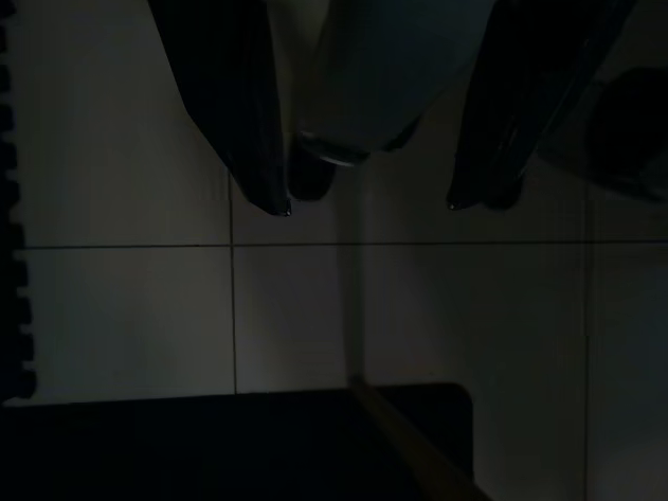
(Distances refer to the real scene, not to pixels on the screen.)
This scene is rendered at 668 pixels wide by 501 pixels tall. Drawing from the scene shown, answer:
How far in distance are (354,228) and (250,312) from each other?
0.206m

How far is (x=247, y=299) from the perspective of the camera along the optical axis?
645mm

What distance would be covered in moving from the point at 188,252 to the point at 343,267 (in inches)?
9.25

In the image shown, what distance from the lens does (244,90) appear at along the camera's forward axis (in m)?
0.072

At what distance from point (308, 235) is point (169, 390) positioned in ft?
1.033

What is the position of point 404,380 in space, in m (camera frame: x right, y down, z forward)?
(0.113, 0.208, 0.669)

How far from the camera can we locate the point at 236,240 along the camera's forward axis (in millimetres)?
642

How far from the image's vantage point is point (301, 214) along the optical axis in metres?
0.651

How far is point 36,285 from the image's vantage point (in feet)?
1.996

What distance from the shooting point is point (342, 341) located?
2.162 feet

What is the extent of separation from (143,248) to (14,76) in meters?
0.298

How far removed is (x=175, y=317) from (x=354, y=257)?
286mm

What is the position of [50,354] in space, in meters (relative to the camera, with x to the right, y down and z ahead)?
(-0.413, 0.151, 0.609)

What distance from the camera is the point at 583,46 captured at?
0.064 meters

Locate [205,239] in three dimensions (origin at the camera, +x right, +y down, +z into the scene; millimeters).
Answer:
(-193, -16, 637)

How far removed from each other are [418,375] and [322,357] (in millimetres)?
158

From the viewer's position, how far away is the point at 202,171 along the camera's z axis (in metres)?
0.634

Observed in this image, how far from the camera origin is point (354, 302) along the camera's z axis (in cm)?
66.0
